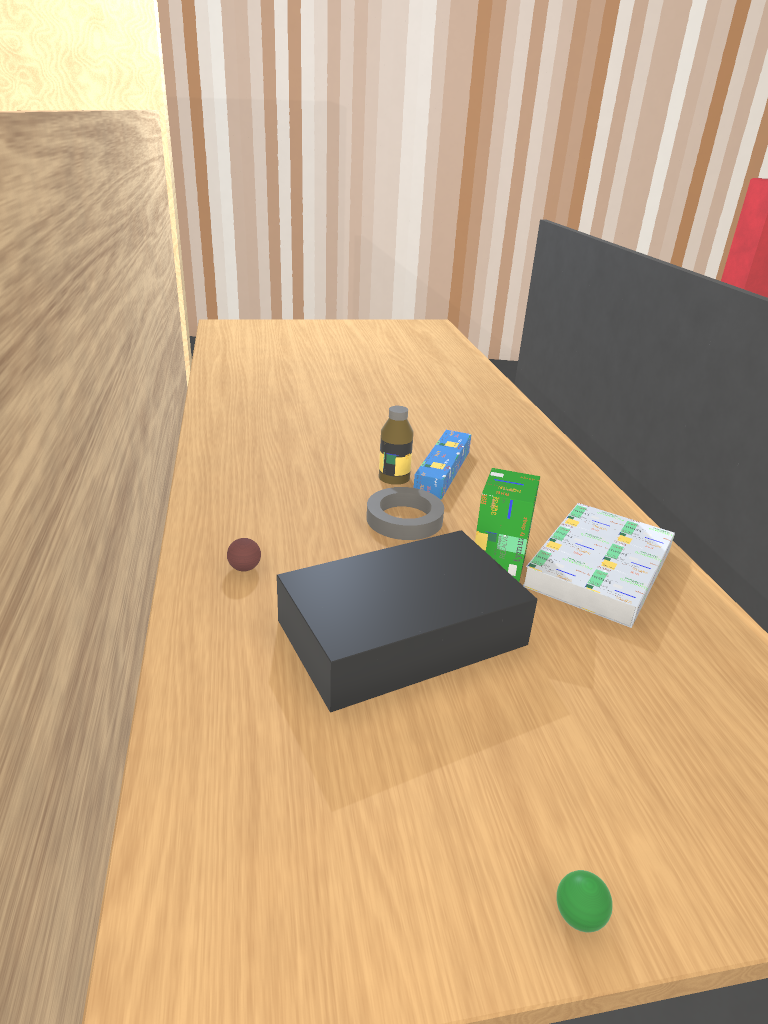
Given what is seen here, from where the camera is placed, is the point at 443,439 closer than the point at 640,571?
No

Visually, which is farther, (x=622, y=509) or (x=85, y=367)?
(x=622, y=509)

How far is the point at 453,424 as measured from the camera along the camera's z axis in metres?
1.315

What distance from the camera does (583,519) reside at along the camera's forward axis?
3.141ft

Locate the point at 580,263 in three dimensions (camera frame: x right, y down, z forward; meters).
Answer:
(0.499, -0.631, 1.707)

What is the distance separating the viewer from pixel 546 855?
54.7 centimetres

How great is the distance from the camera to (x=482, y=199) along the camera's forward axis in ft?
11.565

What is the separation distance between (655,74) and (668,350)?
2.621 m

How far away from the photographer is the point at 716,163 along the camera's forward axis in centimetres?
335.0

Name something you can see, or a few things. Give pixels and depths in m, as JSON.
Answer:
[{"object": "box", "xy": [401, 616], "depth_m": 0.694}]

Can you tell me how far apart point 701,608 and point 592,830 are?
1.256 feet

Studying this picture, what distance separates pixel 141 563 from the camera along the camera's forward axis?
1038mm

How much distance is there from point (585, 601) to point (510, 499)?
0.157 m

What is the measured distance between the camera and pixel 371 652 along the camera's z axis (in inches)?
25.60

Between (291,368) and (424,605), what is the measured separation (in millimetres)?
981

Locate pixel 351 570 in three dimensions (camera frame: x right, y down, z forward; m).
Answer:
(-0.037, 0.066, 0.760)

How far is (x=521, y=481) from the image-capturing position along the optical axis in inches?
33.51

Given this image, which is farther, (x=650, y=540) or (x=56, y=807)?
(x=650, y=540)
